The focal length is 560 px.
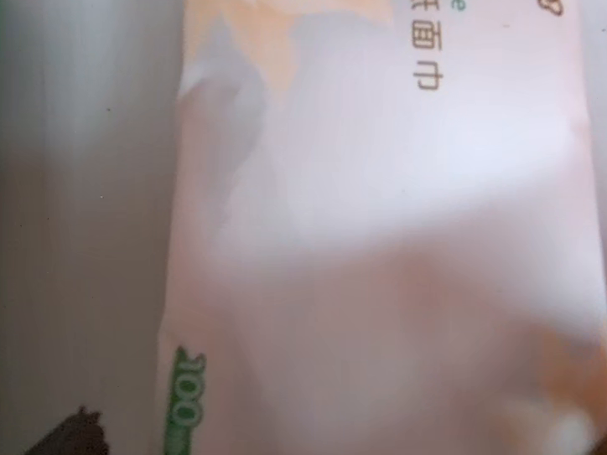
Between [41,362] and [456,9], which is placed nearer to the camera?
[456,9]

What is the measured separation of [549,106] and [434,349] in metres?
0.050

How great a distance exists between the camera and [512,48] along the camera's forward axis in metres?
0.107

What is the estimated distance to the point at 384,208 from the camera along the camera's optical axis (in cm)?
10.3

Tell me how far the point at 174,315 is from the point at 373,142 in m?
0.045

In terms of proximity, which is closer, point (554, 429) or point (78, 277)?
point (554, 429)

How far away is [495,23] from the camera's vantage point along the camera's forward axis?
108 mm

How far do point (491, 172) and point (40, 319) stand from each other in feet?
0.381

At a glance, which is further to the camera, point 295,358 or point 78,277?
point 78,277

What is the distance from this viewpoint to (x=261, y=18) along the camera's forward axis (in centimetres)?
10.7

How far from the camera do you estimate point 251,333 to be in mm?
103

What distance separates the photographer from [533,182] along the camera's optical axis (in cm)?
10.5

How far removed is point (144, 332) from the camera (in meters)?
0.155

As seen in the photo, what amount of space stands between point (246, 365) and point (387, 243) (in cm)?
3.1

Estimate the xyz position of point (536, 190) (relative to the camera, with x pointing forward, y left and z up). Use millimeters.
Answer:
(105, -45, 7)

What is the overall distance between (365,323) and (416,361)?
1.1 centimetres

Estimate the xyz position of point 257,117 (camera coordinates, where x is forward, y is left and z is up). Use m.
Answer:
(0.106, 0.008, 0.020)

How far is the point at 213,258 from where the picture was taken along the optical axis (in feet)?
0.345

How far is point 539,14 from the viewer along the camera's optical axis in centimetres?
10.9

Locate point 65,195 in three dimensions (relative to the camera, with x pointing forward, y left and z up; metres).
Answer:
(0.159, 0.061, 0.009)

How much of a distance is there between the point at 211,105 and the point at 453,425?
0.227ft
